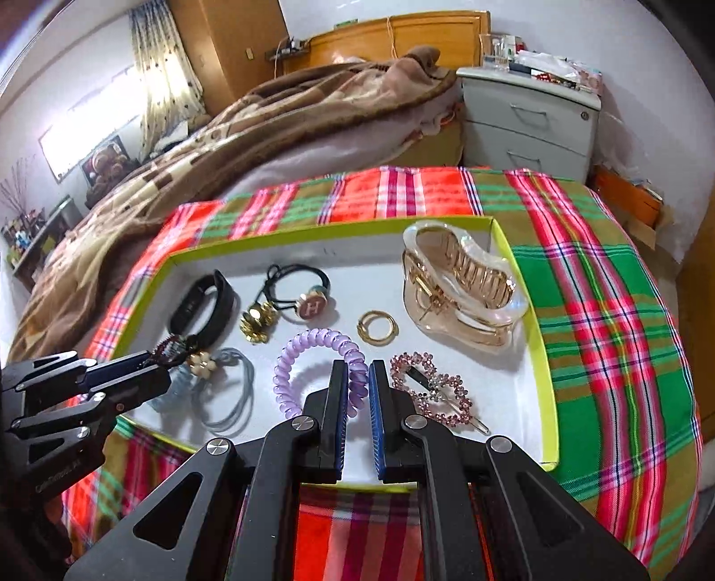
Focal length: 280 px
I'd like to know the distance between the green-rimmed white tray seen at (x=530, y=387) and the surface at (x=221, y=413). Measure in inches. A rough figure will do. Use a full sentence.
In the real scene, the green-rimmed white tray seen at (x=530, y=387) and the surface at (x=221, y=413) are separated by 7 inches, point to point.
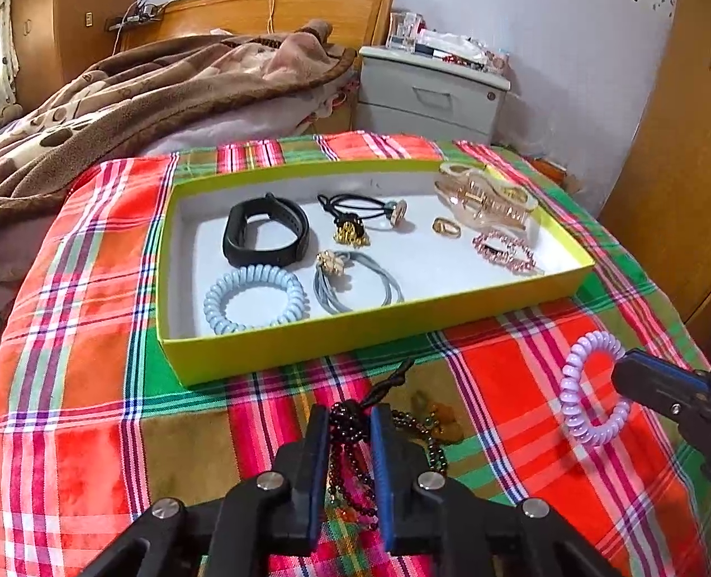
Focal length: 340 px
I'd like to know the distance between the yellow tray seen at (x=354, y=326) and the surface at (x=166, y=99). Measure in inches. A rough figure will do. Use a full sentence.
In the real scene, the yellow tray seen at (x=354, y=326) and the surface at (x=166, y=99) are separated by 22 inches, point to point.
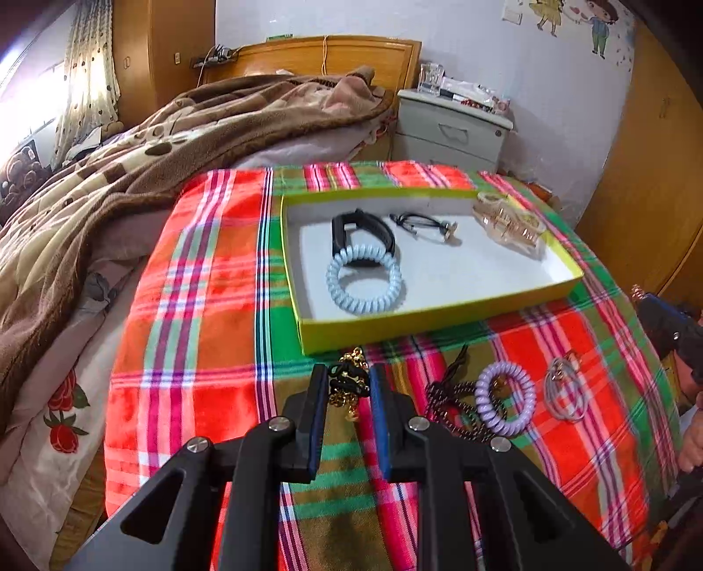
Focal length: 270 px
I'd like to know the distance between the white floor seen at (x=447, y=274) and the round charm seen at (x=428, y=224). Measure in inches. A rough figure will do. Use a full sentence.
In the real scene, the white floor seen at (x=447, y=274) and the round charm seen at (x=428, y=224) are separated by 3 inches, point to point.
